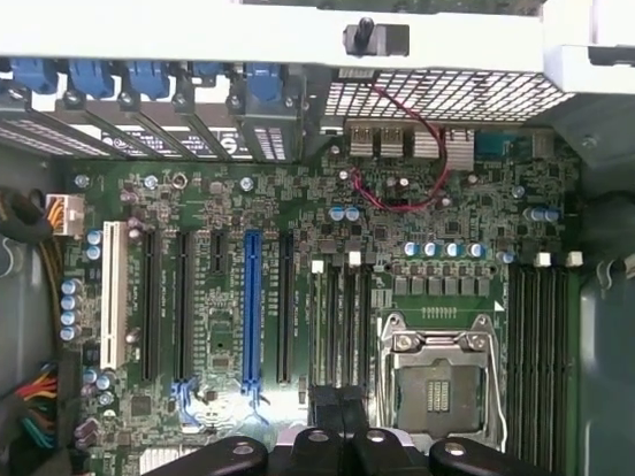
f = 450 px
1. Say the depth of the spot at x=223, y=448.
99 mm
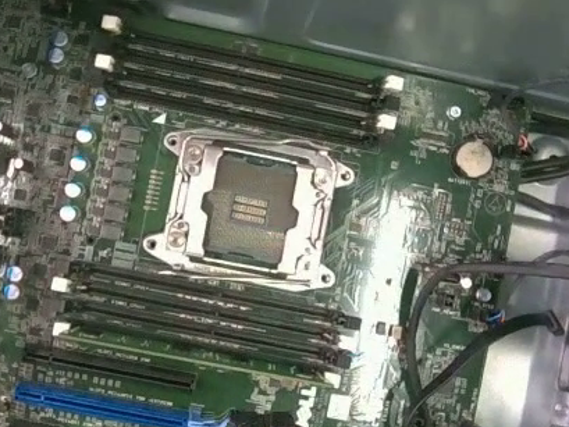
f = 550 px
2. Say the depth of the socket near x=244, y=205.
295 mm
